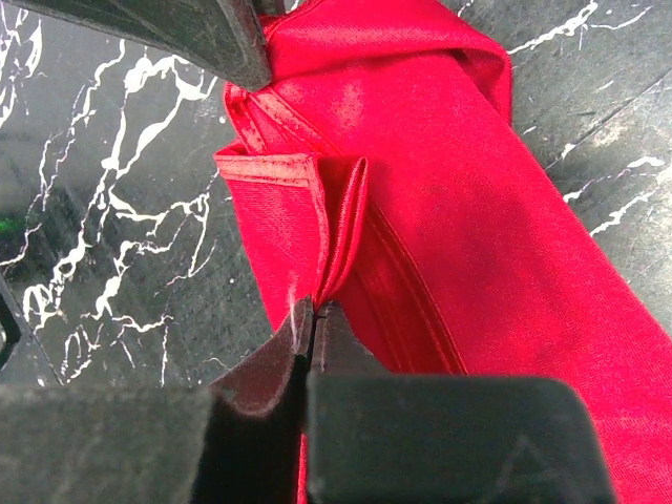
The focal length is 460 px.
Distance of the surface at (x=413, y=223) from the lens?
A) 28 centimeters B) 15 centimeters
Answer: B
Need the farther of the surface at (x=664, y=25) and the surface at (x=187, y=224) from the camera.
A) the surface at (x=187, y=224) B) the surface at (x=664, y=25)
Answer: A
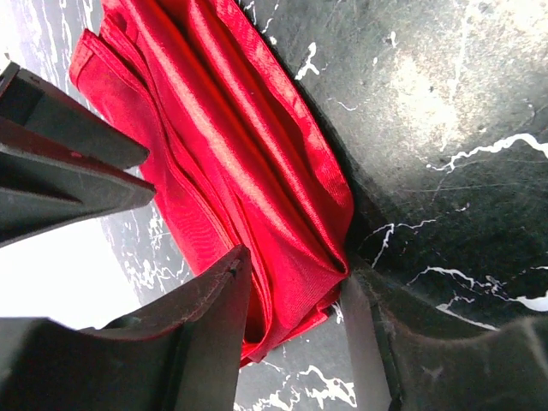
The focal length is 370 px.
Distance of the surface at (x=94, y=223) from the lens?
A) 66 centimeters B) 122 centimeters C) 224 centimeters D) 412 centimeters
Answer: A
Need the farther of the surface at (x=193, y=105) and the surface at (x=354, y=54) from the camera.
A) the surface at (x=193, y=105) B) the surface at (x=354, y=54)
Answer: A
